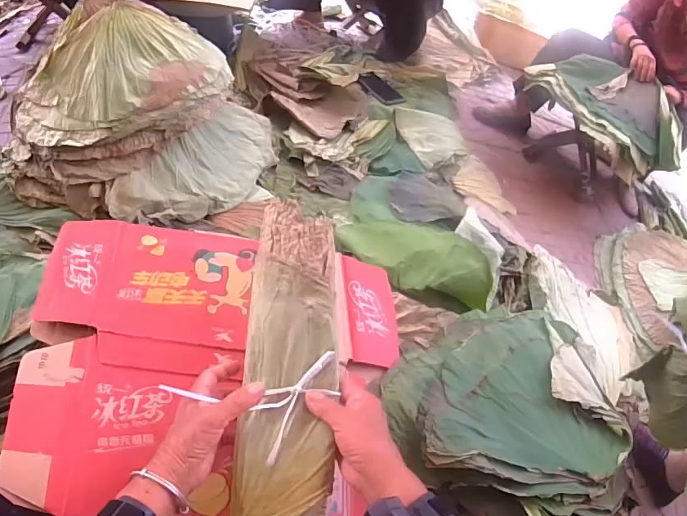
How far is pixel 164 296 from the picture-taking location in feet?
1.887

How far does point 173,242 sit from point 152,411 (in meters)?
0.242

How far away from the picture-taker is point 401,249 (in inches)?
35.22

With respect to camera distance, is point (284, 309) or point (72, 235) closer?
point (284, 309)

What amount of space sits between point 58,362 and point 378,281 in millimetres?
443

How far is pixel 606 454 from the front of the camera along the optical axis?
57.6 centimetres

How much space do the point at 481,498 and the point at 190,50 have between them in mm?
960

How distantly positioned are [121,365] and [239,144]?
2.339 feet

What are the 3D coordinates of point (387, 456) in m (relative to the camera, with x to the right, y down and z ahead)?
(0.043, 0.166, 0.406)

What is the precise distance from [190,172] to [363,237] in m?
0.373

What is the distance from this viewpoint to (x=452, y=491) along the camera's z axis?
53.4 cm

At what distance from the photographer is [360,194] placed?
1.077 metres

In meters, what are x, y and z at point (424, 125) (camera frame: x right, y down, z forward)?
(0.217, -0.339, 1.250)

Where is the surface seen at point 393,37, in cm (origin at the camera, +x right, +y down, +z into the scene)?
(17.8, -65.5, 139.3)

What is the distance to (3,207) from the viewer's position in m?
0.856

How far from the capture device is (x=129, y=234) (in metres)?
0.619

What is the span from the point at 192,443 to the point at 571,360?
56.0 centimetres

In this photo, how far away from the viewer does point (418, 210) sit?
3.312 ft

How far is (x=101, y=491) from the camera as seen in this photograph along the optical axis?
41.7cm
